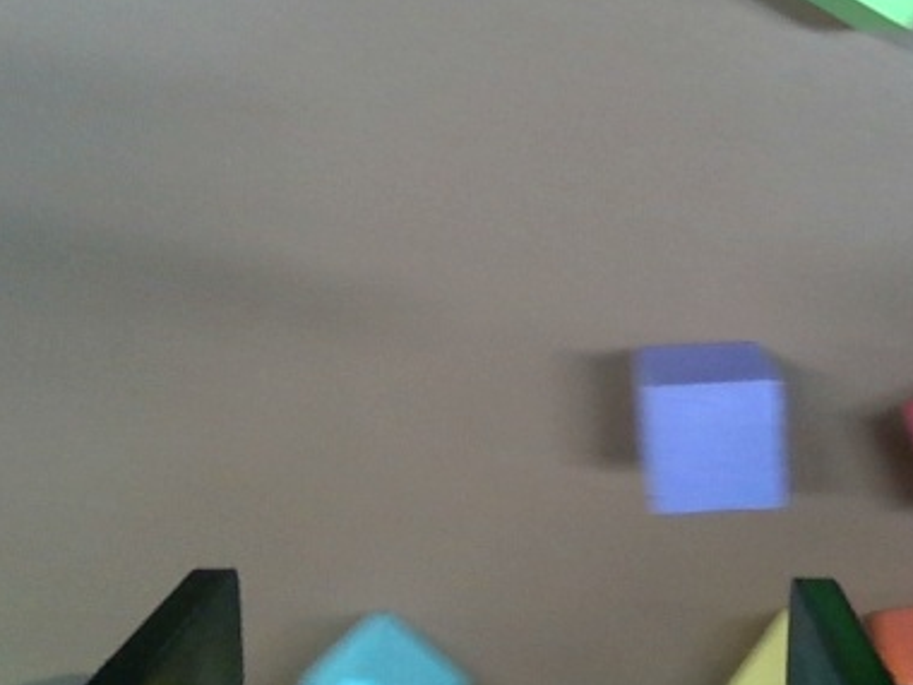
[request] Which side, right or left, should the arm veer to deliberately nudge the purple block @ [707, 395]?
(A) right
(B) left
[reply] A
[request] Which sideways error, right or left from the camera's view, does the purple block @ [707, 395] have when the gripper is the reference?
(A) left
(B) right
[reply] B
